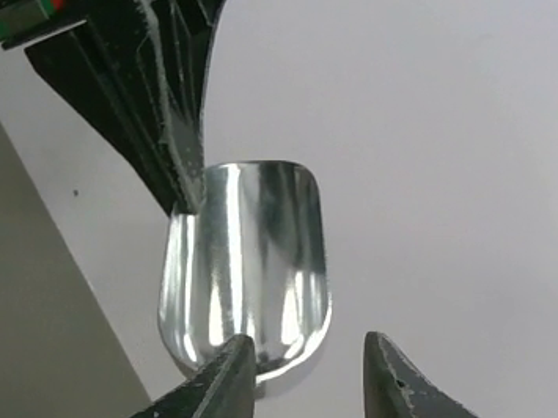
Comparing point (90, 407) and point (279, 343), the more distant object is point (90, 407).
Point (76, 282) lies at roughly 62.3cm from the camera.
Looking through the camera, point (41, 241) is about 61.1cm away.
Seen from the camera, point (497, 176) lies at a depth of 52.6cm.
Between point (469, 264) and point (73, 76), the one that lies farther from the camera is point (469, 264).
